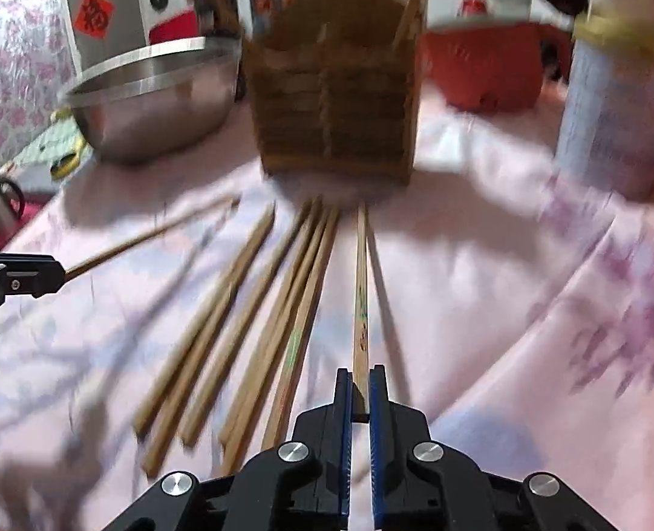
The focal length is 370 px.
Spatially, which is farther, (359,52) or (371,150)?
(371,150)

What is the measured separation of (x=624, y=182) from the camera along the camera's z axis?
10.86 inches

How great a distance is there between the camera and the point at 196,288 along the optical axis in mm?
248

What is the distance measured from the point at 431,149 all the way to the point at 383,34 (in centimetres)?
13.7

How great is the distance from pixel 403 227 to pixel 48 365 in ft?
0.937

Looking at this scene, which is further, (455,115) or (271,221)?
(455,115)

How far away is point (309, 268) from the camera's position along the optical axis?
25.0 cm

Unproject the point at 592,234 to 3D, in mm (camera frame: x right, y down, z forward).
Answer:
(219, -29, 252)

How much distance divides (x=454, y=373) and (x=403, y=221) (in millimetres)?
136

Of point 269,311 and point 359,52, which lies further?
point 359,52

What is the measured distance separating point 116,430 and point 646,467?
0.283 meters

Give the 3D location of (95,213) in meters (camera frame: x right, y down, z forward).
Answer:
(-0.256, -0.060, 0.350)

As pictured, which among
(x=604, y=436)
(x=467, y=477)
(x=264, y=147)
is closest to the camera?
(x=467, y=477)

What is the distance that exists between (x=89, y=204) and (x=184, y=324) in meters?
0.260

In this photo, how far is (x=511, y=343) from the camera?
189 mm

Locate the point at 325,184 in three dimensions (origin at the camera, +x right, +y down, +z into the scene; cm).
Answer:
(-0.2, -7.2, 32.8)

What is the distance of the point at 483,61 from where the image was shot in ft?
1.226

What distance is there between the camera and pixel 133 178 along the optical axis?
0.396m

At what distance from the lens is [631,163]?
0.862 feet

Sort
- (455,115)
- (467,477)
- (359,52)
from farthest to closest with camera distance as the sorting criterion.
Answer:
(455,115), (359,52), (467,477)

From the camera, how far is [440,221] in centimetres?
27.7

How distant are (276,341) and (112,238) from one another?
214 mm

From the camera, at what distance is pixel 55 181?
1.237 metres
